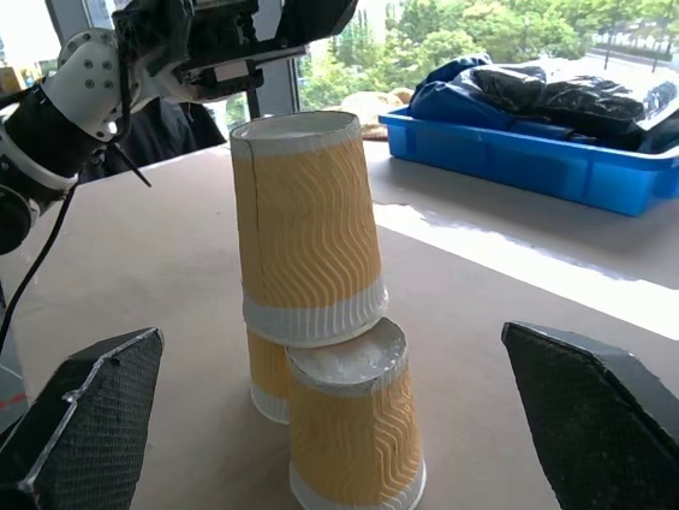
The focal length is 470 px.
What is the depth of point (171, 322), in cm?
38.3
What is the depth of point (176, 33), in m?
0.242
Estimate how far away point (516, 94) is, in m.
0.523
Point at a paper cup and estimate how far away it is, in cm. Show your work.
Position in the image: (314, 288)
Endpoints: (239, 238), (374, 221)
Apparent span = sqrt((374 - 239)^2 + (238 - 221)^2) = 136 px
Actual span: about 5.9 cm
Depth = focal length * actual span / apparent span = 470 * 5.9 / 136 = 20.4 cm
